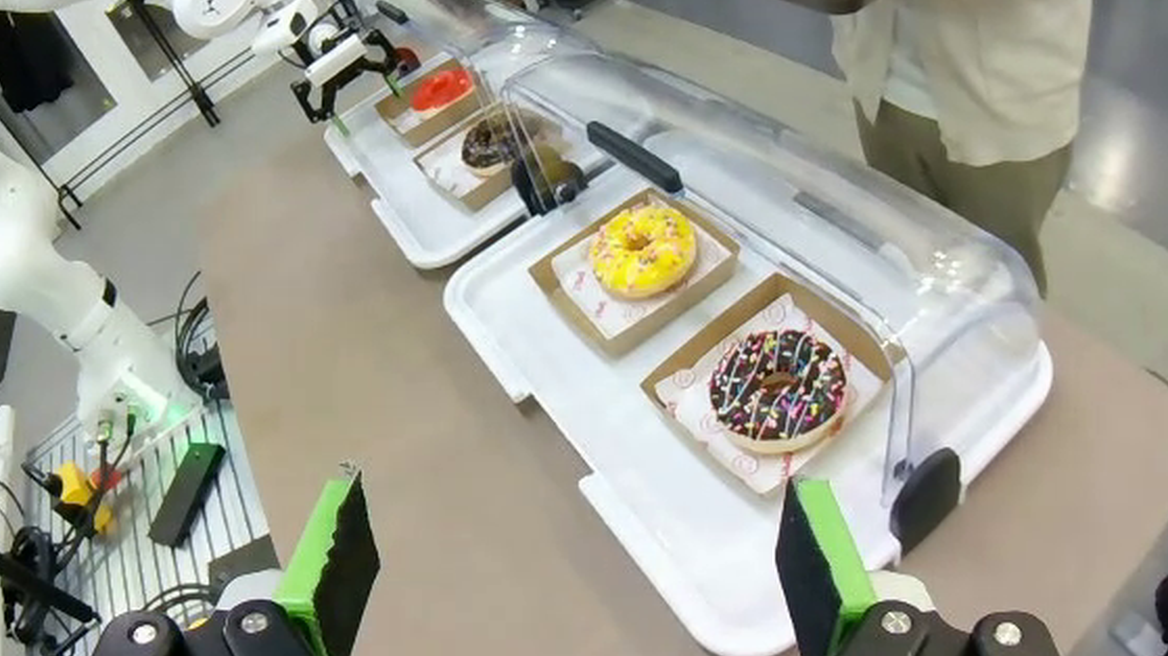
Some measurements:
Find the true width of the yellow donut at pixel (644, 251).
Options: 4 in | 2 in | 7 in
4 in
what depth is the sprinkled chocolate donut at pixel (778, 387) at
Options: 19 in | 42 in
19 in
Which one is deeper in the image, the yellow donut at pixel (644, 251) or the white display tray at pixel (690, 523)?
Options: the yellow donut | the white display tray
the yellow donut
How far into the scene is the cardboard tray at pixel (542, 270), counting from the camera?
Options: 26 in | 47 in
26 in
